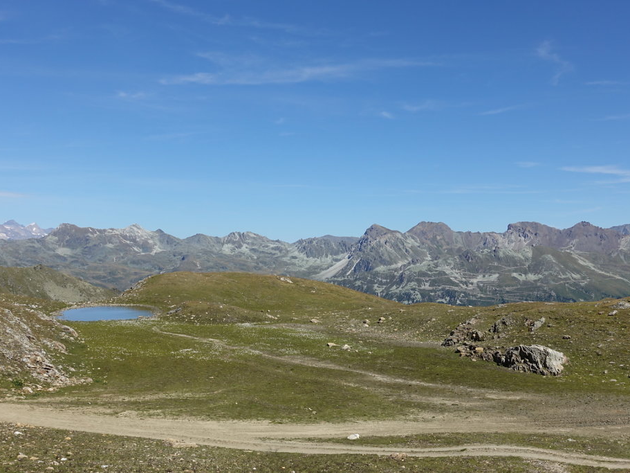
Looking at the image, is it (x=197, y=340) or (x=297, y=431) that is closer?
(x=297, y=431)

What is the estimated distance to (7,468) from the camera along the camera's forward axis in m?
22.6

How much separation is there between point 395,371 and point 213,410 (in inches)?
1203

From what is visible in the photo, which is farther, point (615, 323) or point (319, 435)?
point (615, 323)

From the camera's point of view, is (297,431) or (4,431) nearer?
(4,431)

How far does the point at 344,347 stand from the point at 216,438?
44.6 meters

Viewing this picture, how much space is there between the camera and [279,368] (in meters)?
62.2

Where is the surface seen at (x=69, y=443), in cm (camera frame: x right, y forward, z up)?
(-1628, 2886, -1375)

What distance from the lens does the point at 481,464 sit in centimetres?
2965

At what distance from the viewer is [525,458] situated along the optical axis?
3091cm

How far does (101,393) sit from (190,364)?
48.7ft

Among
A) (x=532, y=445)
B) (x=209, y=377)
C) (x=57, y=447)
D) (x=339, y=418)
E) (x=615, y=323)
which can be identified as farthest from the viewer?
(x=615, y=323)

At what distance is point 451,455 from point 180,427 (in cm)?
2189

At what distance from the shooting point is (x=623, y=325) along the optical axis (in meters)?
71.3

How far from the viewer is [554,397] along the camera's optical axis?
51070 millimetres

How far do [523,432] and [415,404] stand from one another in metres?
12.1

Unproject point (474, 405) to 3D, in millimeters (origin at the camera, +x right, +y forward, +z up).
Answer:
(17831, 48286, -18878)

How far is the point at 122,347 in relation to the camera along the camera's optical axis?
66.0 meters

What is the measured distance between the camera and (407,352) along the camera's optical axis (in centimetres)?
7395

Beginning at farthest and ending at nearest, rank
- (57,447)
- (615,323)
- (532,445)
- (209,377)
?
(615,323), (209,377), (532,445), (57,447)

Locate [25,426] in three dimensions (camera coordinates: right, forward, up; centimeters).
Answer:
(-2106, 3164, -1380)

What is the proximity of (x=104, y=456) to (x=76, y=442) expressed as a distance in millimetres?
3979

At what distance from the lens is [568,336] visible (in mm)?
70748
